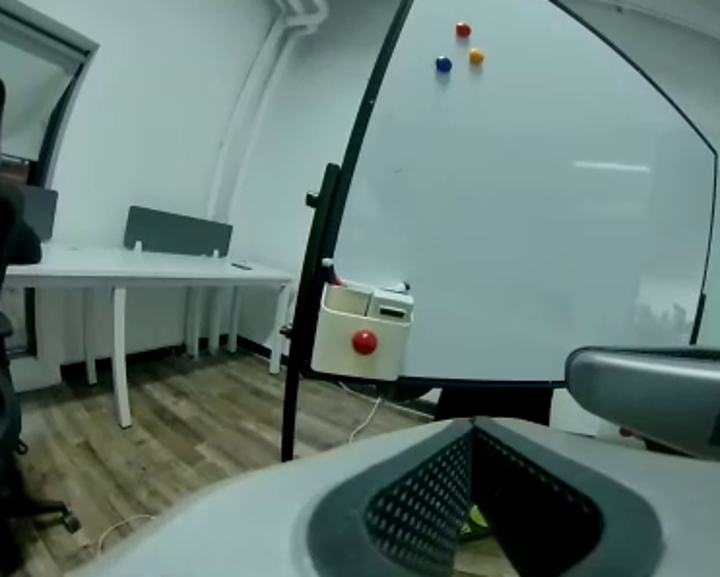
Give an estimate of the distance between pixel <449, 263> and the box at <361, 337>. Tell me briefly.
Going straight from pixel <449, 263> to the box at <361, 337> covers 8.1 in.
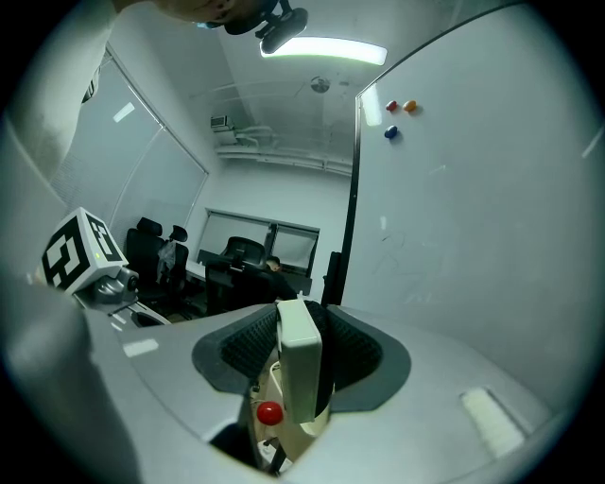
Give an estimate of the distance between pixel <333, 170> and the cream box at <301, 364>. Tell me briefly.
Going straight from pixel <333, 170> to the cream box at <301, 364> covers 94.6 in.
